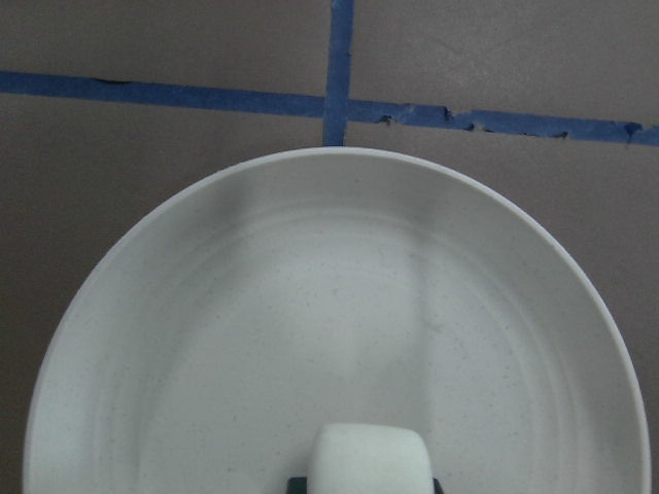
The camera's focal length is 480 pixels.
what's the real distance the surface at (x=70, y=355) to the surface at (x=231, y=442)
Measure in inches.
2.5 in
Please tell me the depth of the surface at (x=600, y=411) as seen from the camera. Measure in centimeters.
16.6 cm
